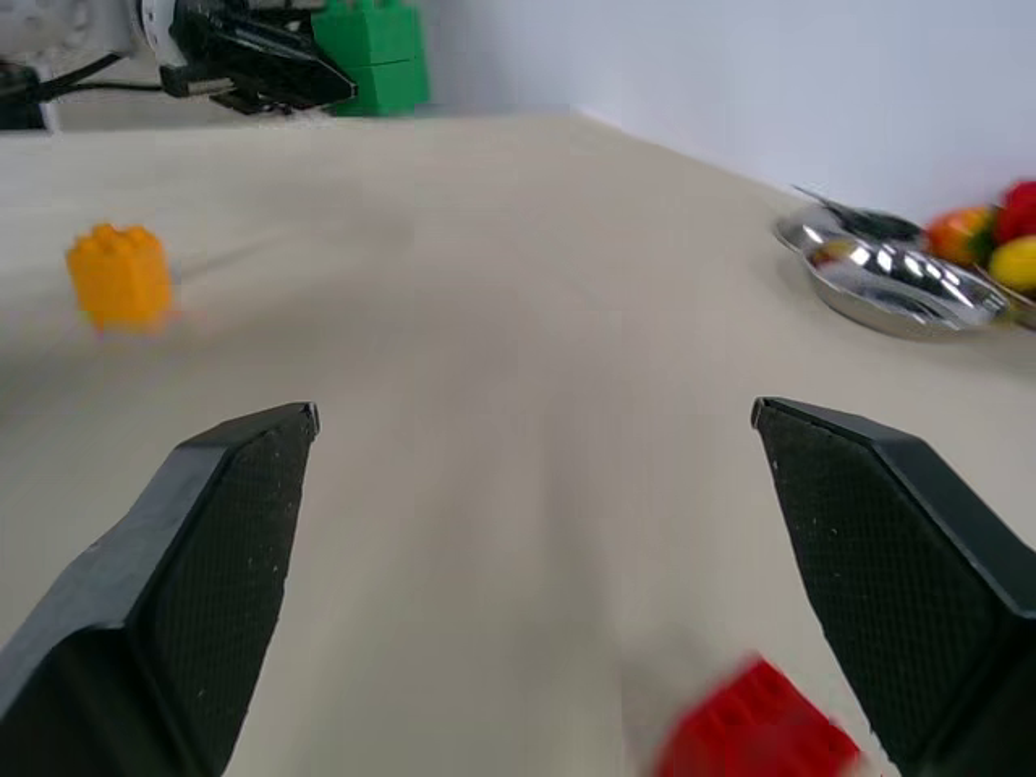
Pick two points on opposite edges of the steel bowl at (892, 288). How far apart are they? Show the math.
Physical span ≈ 15.4 cm
Endpoints: (804, 262), (1006, 323)
Apparent span = √((1006 - 804)² + (323 - 262)²) = 211 px
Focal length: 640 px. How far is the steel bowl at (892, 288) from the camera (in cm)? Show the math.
Depth = focal length · physical span / apparent span = 640 · 15.4 / 211 = 46.7 cm
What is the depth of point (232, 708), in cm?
6.9
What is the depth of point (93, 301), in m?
0.340
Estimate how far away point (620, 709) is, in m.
0.186
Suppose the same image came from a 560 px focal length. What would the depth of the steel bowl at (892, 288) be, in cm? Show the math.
Depth = focal length · physical span / apparent span = 560 · 15.4 / 211 = 40.9 cm
